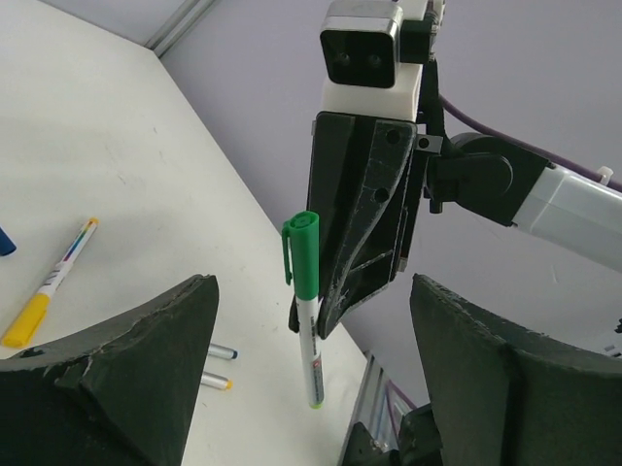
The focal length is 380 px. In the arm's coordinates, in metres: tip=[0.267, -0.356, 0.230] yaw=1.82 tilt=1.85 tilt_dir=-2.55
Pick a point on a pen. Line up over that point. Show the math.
Pen: at (20, 332)
Where the gripper would land: below the picture
Offset right in the picture ≈ -0.060 m
Offset up in the picture ≈ 0.064 m
Picture right, in the arm's axes = (cos(yaw), sin(yaw)) = (cos(1.82), sin(1.82)) = (-0.247, 0.969)
Picture up, in the arm's axes = (-sin(yaw), cos(yaw)) = (-0.969, -0.247)
Move = offset right * picture right + offset up * picture up = -0.060 * (-0.247, 0.969) + 0.064 * (-0.969, -0.247) = (-0.047, -0.074) m
Goal = tip + move = (0.267, -0.356) + (-0.047, -0.074) = (0.220, -0.430) m
Length of the move = sqrt((-0.047)^2 + (-0.074)^2) = 0.088 m
Lined up already (within 0.02 m)? 0.088 >= 0.02, so no
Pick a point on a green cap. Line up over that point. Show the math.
Green cap: at (301, 230)
Where the gripper would land: below the picture
Offset right in the picture ≈ -0.018 m
Offset up in the picture ≈ 0.007 m
Picture right, in the arm's axes = (cos(yaw), sin(yaw)) = (cos(1.82), sin(1.82)) = (-0.247, 0.969)
Picture up, in the arm's axes = (-sin(yaw), cos(yaw)) = (-0.969, -0.247)
Move = offset right * picture right + offset up * picture up = -0.018 * (-0.247, 0.969) + 0.007 * (-0.969, -0.247) = (-0.002, -0.019) m
Goal = tip + move = (0.267, -0.356) + (-0.002, -0.019) = (0.265, -0.375) m
Length of the move = sqrt((-0.002)^2 + (-0.019)^2) = 0.019 m
Lined up already (within 0.02 m)? 0.019 < 0.02, so yes
